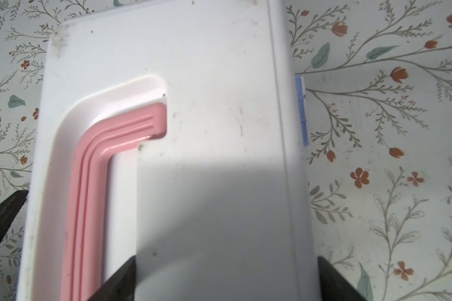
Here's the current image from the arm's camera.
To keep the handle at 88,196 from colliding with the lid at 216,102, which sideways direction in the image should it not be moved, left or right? right
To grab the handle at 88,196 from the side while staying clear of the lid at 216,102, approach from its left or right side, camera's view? left
